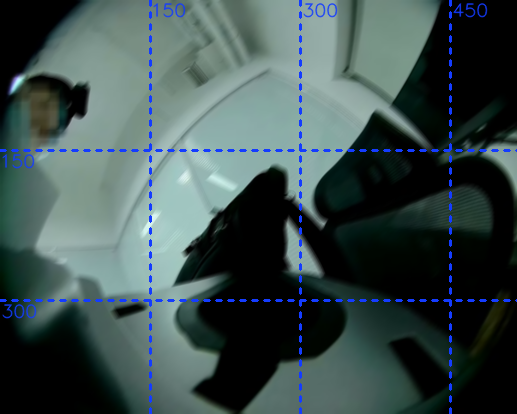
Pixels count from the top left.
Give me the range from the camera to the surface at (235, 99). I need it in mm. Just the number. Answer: 897
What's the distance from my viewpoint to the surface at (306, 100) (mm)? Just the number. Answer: 702
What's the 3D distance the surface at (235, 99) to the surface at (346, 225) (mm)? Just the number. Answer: 1290
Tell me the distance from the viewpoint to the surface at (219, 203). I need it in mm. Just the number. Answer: 821
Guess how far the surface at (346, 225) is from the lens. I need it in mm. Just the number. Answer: 360
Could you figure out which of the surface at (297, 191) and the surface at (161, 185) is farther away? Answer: surface at (161, 185)
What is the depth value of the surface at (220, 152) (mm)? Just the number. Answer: 868
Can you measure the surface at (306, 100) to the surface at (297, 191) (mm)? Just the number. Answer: 722
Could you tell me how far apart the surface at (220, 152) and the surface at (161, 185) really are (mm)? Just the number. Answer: 780
